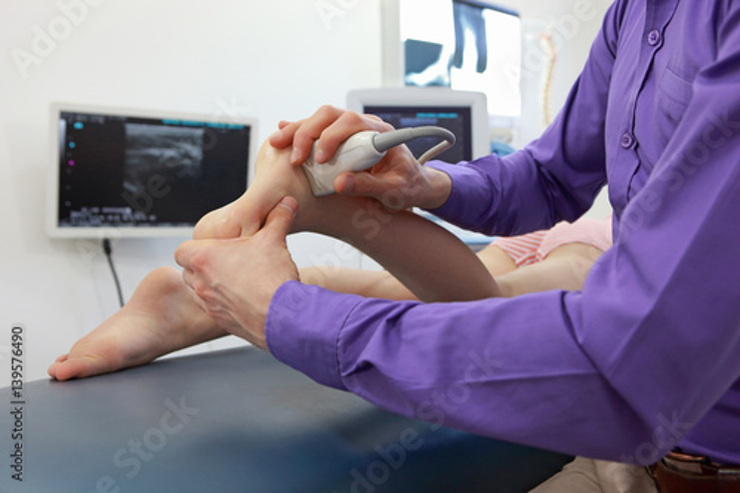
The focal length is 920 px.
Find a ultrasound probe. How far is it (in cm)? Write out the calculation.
Pixel: (369, 154)
Opposite edges: (305, 173), (449, 131)
Apparent size = sqrt((449 - 305)^2 + (173 - 131)^2) = 150 px
Actual size: about 17.6 cm
Distance = focal length * actual size / apparent size = 920 * 17.6 / 150 = 107.9 cm
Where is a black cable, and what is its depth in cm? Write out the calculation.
Pixel: (113, 268)
Opposite edges: (104, 239), (122, 307)
Apparent size = sqrt((122 - 104)^2 + (307 - 239)^2) = 70 px
Actual size: about 14.0 cm
Distance = focal length * actual size / apparent size = 920 * 14.0 / 70 = 184.0 cm
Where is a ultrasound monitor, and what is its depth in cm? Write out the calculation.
Pixel: (142, 170)
Opposite edges: (51, 181), (253, 159)
Apparent size = sqrt((253 - 51)^2 + (181 - 159)^2) = 203 px
Actual size: about 40.3 cm
Distance = focal length * actual size / apparent size = 920 * 40.3 / 203 = 182.6 cm
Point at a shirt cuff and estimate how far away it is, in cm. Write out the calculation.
Pixel: (308, 335)
Opposite edges: (296, 282), (323, 384)
Apparent size = sqrt((323 - 296)^2 + (384 - 282)^2) = 106 px
Actual size: about 10.8 cm
Distance = focal length * actual size / apparent size = 920 * 10.8 / 106 = 93.7 cm
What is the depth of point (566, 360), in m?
0.869
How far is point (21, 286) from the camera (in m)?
1.737
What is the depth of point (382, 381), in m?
0.917
